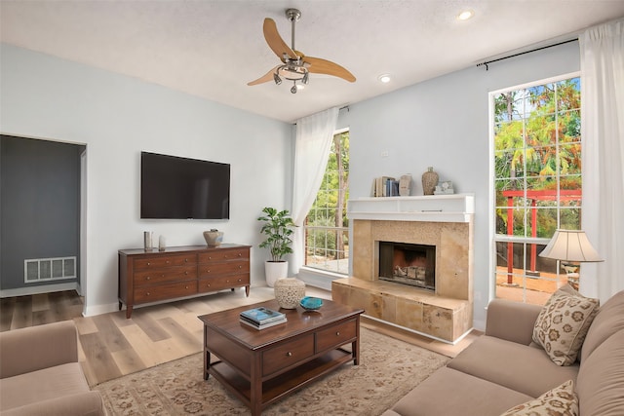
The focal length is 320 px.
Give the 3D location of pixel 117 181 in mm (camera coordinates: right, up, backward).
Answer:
(-2439, 330, -4039)

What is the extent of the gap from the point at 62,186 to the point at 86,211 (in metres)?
1.59

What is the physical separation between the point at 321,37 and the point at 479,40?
1.49 metres

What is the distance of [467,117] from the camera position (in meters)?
3.62

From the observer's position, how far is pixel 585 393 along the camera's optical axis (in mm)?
937

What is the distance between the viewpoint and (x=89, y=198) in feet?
12.5

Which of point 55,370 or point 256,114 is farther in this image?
point 256,114

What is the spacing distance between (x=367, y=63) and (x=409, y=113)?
96 centimetres

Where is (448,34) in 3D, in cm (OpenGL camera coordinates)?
(125, 158, -294)

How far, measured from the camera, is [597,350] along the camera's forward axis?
121 centimetres

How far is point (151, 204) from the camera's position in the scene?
4.26 meters

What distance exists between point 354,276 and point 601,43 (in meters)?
3.48

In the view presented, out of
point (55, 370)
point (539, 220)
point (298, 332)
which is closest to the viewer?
point (55, 370)

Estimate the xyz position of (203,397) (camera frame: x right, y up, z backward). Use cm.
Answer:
(-74, -128, -219)

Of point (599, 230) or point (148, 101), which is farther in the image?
point (148, 101)

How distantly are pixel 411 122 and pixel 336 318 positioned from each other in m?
2.80

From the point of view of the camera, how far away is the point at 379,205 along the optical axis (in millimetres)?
4250

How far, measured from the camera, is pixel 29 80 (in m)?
3.44

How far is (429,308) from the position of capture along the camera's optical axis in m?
3.25

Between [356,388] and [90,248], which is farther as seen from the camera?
[90,248]

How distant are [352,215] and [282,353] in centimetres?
267

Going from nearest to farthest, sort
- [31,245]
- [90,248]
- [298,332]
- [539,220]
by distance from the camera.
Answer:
1. [298,332]
2. [539,220]
3. [90,248]
4. [31,245]

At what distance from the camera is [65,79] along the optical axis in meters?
3.64
